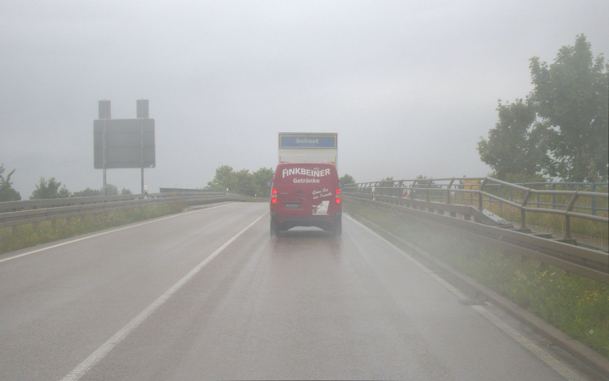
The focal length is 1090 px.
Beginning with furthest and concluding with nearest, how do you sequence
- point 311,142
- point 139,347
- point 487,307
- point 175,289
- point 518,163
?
point 518,163, point 311,142, point 175,289, point 487,307, point 139,347

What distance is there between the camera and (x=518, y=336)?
34.6 ft

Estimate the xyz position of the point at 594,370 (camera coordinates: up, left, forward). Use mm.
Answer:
(-1420, -2281, 8478)

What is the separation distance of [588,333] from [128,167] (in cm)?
4526

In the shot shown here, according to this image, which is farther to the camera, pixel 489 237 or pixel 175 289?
pixel 489 237

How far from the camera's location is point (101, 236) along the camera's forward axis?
2688 centimetres

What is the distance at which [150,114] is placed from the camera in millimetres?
53402

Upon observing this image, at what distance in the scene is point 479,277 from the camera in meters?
15.6

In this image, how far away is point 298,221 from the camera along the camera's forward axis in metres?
26.9

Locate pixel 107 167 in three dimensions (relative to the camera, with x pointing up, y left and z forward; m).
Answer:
(0.95, 9.55, 53.31)

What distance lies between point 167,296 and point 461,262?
5212 mm

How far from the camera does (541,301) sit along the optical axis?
37.9 feet

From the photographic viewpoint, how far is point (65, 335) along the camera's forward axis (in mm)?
10218

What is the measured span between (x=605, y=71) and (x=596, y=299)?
29500 millimetres

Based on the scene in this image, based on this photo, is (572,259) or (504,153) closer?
(572,259)

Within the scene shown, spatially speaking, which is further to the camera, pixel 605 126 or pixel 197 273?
pixel 605 126

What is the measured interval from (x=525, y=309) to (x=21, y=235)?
15285mm

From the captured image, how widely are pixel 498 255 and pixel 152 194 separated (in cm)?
2934

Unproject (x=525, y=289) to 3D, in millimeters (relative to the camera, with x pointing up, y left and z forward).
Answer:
(-1196, -2609, 12704)

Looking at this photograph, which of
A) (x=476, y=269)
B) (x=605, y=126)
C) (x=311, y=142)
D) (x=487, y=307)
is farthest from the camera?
(x=311, y=142)

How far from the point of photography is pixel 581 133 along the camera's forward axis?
126ft

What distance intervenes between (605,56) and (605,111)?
189cm

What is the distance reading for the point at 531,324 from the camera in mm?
10963
